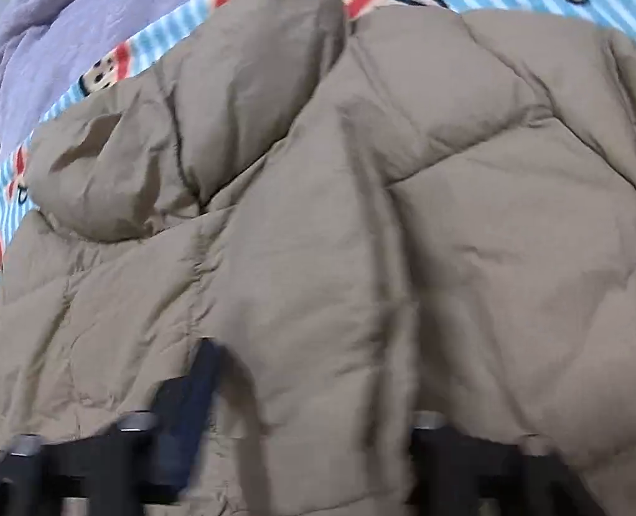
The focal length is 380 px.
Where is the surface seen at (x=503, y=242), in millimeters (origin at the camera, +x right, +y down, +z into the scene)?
(65, -5, 124)

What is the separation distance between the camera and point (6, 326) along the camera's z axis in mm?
195

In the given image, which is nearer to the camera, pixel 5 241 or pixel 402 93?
pixel 402 93

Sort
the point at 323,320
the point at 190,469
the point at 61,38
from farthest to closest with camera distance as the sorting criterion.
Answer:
the point at 61,38 > the point at 323,320 > the point at 190,469

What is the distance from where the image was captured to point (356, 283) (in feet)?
0.34

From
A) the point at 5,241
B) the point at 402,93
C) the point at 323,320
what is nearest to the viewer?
the point at 323,320

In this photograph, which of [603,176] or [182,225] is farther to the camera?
[182,225]

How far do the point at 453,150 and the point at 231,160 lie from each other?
102 mm

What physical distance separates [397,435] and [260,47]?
6.52 inches

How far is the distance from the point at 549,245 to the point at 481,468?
0.269 feet

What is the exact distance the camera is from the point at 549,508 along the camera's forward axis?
5.3 centimetres

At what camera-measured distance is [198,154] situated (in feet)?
0.57

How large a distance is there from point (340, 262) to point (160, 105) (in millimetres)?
143

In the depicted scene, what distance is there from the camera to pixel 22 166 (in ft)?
1.08

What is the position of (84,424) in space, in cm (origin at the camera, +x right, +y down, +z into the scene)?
(-11.4, 8.5, 15.2)

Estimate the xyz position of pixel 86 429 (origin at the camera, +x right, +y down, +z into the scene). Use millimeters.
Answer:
(-113, 87, 150)

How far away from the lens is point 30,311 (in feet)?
0.62

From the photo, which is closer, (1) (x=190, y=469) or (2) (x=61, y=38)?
(1) (x=190, y=469)

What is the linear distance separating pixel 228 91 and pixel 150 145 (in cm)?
5.3

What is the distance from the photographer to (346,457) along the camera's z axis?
8.5 cm

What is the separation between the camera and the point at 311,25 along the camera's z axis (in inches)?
6.18

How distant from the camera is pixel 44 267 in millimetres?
205

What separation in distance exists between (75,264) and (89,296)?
41mm
